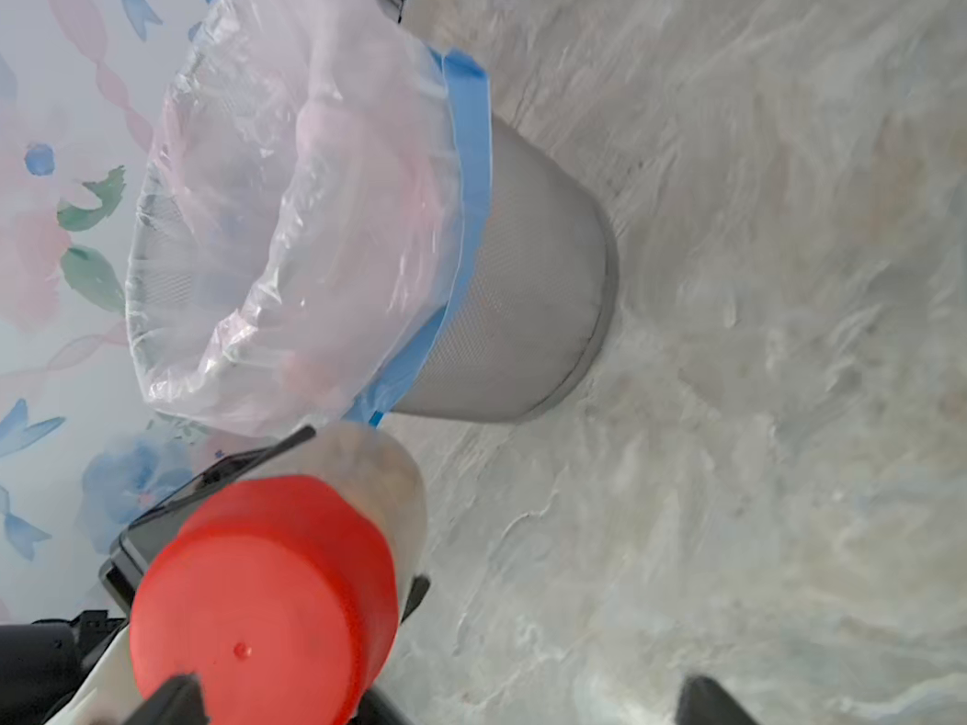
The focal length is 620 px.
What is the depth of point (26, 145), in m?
0.631
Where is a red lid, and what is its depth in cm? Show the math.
Position in the image: (268, 610)
Opposite edges: (173, 541), (357, 702)
Span in the image = sqrt((357 - 173)**2 + (702 - 541)**2) = 244 px
True span ~ 6.0 cm
Distance from the camera = focal length * true span / span in the image = 620 * 6.0 / 244 = 15.2 cm
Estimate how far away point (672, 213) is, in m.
0.455
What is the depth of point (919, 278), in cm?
33.6
